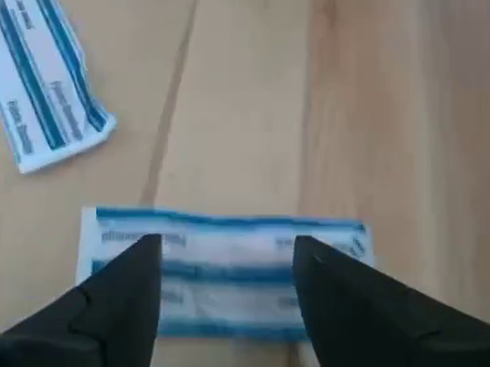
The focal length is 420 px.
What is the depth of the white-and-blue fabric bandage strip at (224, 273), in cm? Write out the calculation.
Actual span ≈ 3.3 cm
Edge pixels: (221, 337), (227, 216)
Span in the image = √((227 − 221)² + (337 − 216)²) = 121 px
Distance = focal length × actual span / span in the image = 420 × 3.3 / 121 = 11.5 cm
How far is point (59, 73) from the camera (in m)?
0.14
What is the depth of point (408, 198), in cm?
13.0
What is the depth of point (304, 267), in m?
0.10
